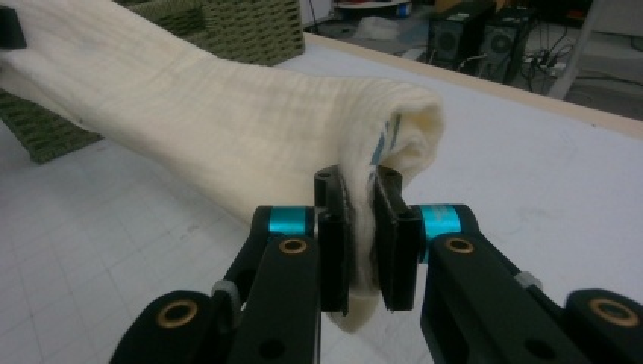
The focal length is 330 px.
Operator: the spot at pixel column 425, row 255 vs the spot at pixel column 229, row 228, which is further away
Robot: spot at pixel column 229, row 228
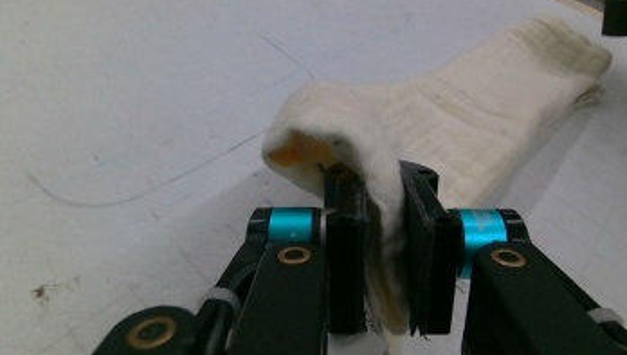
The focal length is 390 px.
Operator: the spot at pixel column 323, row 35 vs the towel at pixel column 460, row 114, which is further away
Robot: spot at pixel column 323, row 35
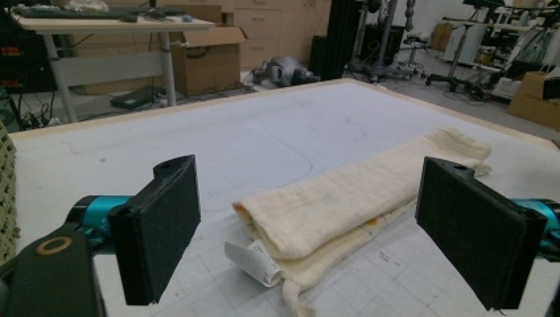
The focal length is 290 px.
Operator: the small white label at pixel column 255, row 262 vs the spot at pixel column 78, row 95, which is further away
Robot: spot at pixel column 78, row 95
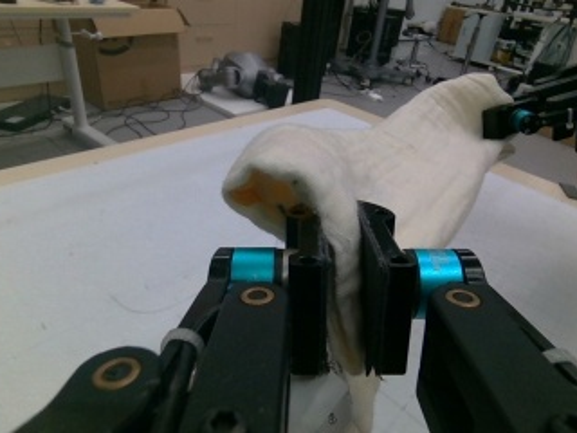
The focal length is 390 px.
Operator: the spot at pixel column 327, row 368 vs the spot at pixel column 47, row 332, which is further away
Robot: spot at pixel column 47, row 332
